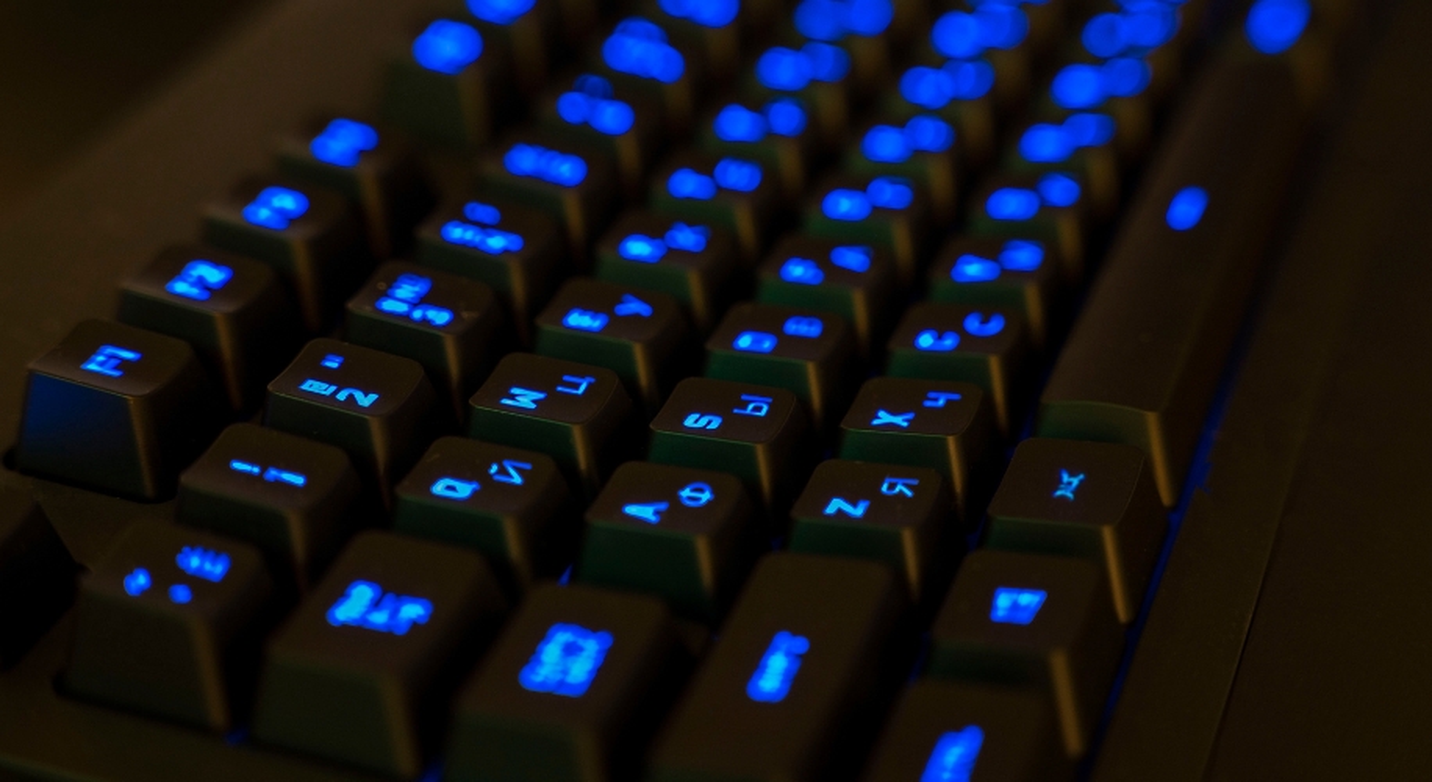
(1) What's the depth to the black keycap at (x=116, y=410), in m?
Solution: 0.210
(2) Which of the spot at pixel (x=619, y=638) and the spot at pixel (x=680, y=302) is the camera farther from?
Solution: spot at pixel (x=680, y=302)
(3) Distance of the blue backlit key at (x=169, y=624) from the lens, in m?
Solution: 0.190
